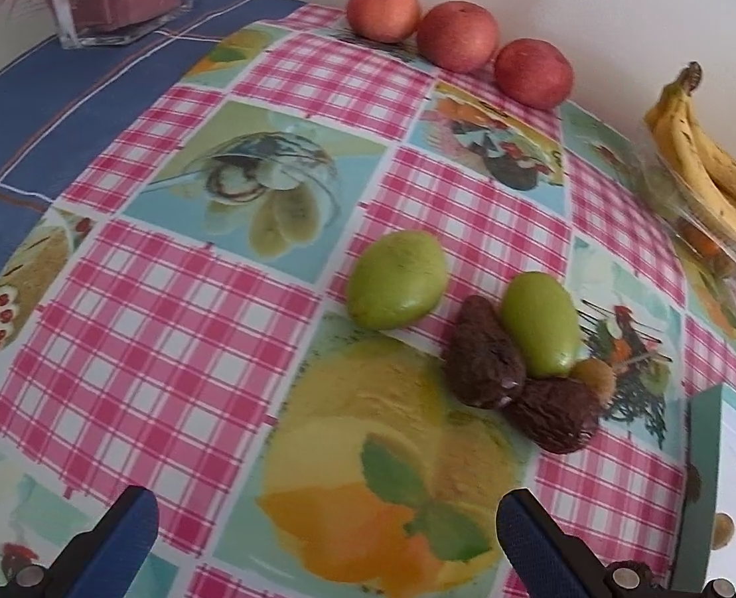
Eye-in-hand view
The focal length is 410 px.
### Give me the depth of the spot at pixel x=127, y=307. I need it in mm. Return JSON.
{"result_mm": 158}

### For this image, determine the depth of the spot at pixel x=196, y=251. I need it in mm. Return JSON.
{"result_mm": 179}

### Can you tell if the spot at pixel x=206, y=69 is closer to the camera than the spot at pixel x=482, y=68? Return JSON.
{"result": true}

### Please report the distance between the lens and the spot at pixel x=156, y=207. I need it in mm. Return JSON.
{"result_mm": 189}

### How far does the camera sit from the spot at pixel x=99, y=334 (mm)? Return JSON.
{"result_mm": 148}

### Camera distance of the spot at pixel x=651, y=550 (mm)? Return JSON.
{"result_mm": 152}

